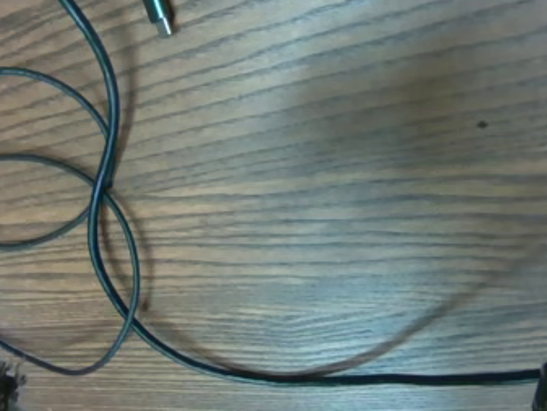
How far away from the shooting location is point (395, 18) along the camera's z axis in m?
0.212

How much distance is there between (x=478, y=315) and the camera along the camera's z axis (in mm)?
250

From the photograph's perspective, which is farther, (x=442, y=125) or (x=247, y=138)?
(x=247, y=138)

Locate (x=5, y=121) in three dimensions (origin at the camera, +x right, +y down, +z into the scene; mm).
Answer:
(-138, -44, 270)

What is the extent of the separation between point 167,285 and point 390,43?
16.6 centimetres

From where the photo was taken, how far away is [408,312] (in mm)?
257

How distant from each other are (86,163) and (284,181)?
0.338 feet

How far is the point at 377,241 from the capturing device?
0.813 feet

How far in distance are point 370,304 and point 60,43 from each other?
196 mm

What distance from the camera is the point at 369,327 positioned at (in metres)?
0.265

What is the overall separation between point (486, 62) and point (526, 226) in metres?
0.074

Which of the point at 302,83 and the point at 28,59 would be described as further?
the point at 28,59

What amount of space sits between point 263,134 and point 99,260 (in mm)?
112

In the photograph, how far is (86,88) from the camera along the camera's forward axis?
0.254 metres

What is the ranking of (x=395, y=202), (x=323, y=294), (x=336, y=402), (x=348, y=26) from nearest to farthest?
(x=348, y=26) → (x=395, y=202) → (x=323, y=294) → (x=336, y=402)

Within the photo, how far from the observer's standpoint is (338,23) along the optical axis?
21.8cm

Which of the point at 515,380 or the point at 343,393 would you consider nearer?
the point at 515,380

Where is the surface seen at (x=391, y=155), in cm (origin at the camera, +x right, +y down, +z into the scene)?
(5.3, -2.2, 23.2)

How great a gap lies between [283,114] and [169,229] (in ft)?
0.281

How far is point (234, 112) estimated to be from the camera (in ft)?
0.793

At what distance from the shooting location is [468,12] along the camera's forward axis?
0.674ft

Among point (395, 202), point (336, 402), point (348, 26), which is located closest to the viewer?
point (348, 26)

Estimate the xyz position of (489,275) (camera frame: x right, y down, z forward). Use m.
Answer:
(0.099, 0.032, 0.241)
